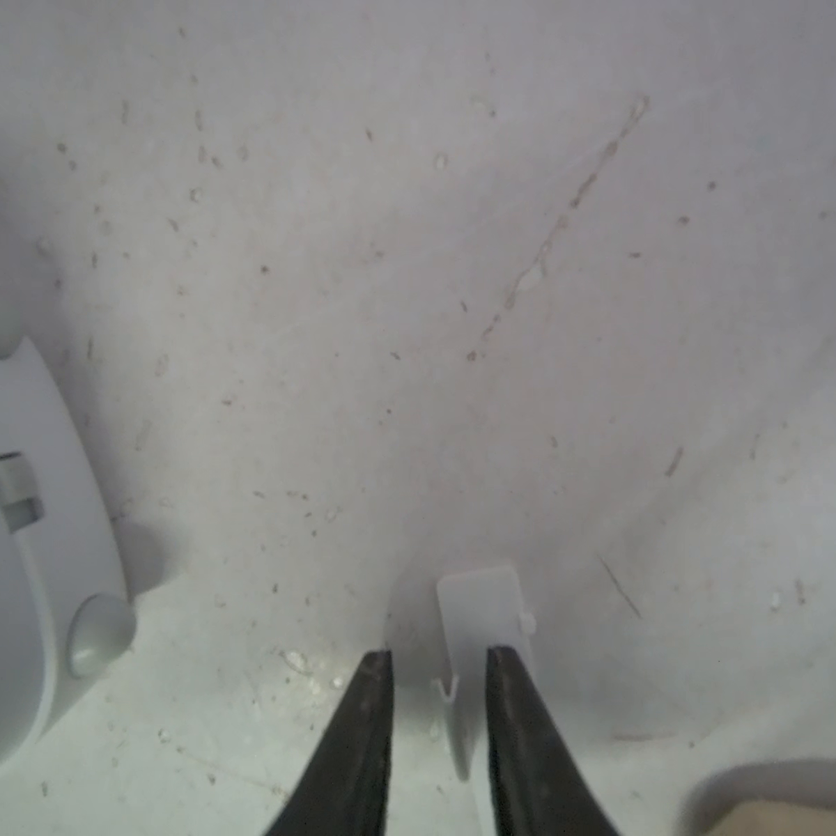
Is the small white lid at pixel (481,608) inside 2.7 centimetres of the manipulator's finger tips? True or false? true
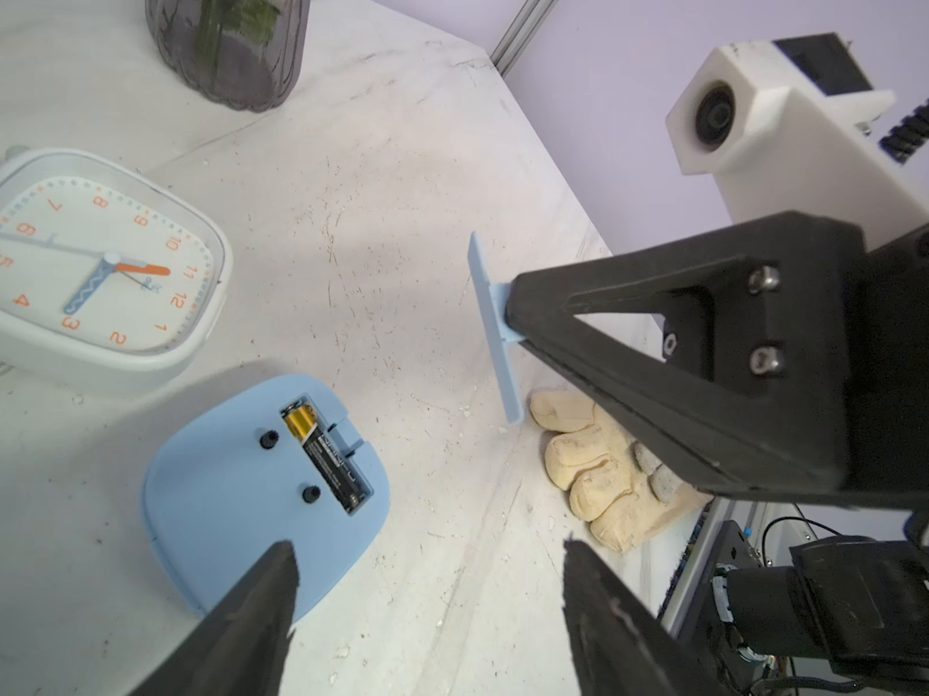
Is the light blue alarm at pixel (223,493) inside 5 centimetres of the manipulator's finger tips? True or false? false
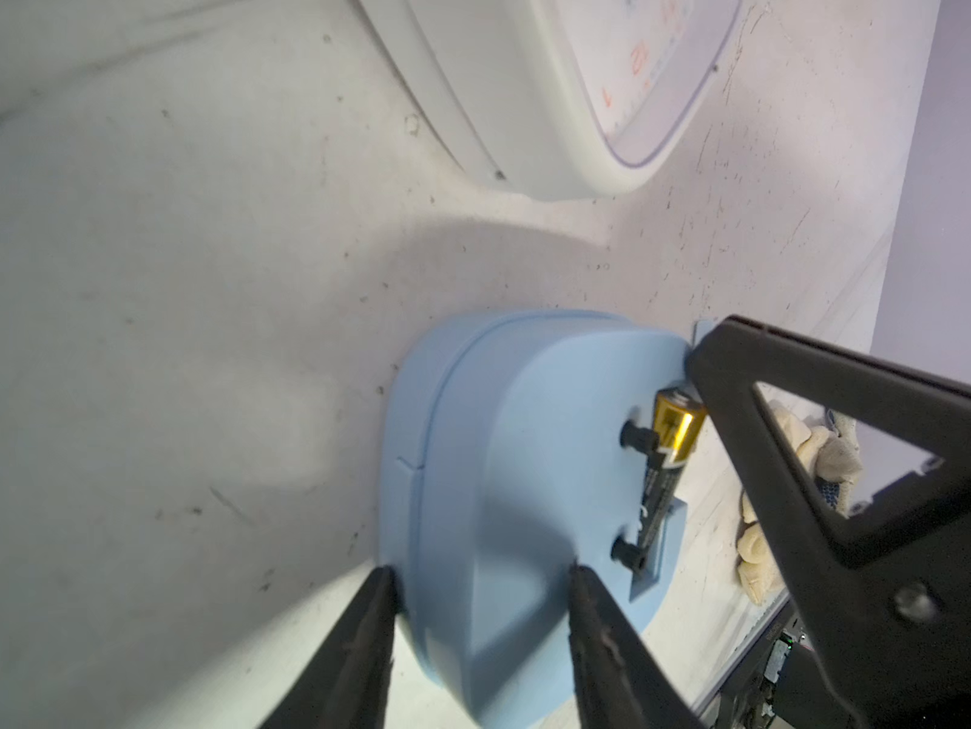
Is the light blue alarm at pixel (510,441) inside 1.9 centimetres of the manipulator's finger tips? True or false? false
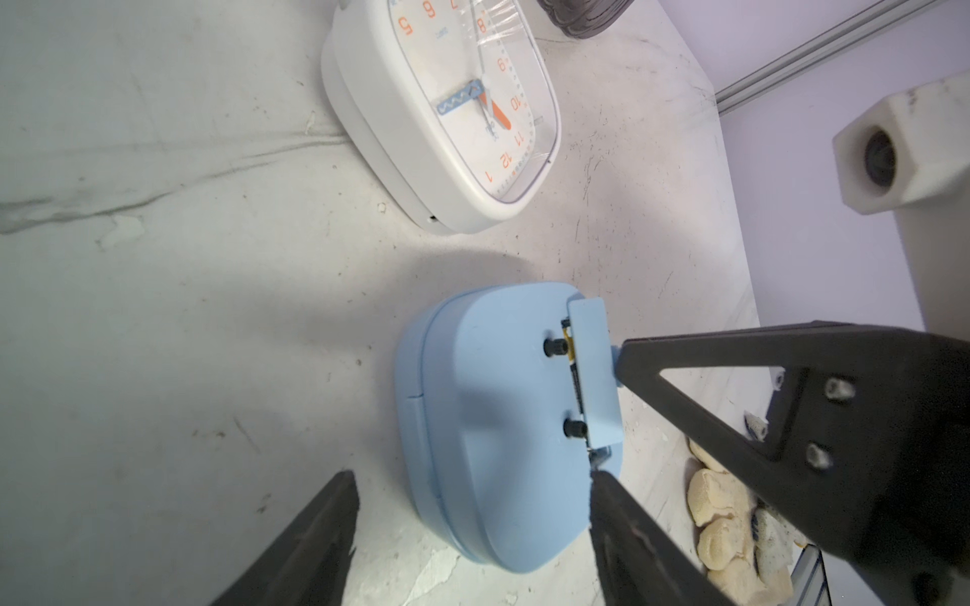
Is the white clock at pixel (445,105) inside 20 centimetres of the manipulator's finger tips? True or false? true
